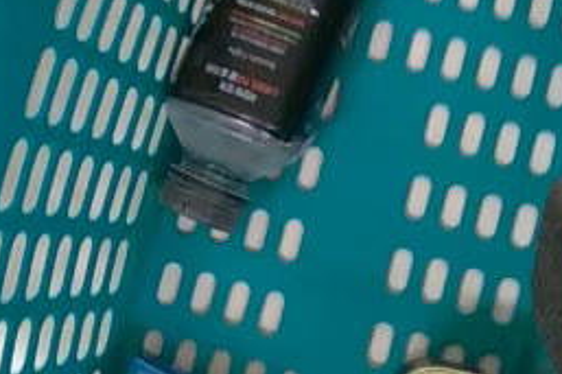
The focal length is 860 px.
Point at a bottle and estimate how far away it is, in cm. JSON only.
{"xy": [243, 95], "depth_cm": 37.4}
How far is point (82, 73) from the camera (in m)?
0.330
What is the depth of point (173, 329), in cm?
43.2
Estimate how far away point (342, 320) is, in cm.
42.3
